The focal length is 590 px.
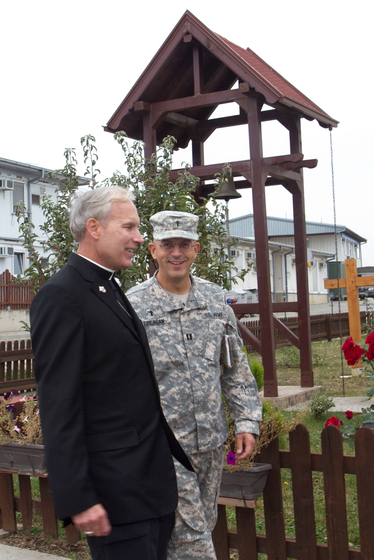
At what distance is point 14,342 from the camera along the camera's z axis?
38.3 ft

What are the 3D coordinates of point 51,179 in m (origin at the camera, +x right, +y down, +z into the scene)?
(-7.90, -5.83, 34.44)

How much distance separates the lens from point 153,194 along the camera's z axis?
193 inches

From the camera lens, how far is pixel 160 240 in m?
2.99

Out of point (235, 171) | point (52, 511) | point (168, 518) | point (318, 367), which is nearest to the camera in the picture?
point (168, 518)

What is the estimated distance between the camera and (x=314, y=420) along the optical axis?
7.05 m

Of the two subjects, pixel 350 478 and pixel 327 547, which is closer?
pixel 327 547

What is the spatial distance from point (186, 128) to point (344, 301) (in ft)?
143

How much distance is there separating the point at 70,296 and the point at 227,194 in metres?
5.77

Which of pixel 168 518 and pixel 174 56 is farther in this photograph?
pixel 174 56

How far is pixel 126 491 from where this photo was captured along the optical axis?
211 cm

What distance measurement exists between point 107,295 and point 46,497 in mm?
2623

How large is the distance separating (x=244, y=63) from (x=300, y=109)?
1.11 metres

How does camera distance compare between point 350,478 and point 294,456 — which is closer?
point 294,456

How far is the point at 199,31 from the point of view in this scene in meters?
7.90

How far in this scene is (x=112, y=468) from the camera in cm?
209

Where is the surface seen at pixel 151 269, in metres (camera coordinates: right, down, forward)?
(-0.35, -0.10, 5.82)

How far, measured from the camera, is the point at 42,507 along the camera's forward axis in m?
4.34

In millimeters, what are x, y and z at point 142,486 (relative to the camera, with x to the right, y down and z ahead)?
(-161, 752, 2158)

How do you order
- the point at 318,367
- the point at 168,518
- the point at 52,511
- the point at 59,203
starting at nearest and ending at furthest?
1. the point at 168,518
2. the point at 52,511
3. the point at 59,203
4. the point at 318,367

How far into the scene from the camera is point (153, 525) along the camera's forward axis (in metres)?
2.21

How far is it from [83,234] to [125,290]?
2.51 m

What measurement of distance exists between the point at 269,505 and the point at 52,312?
221 cm
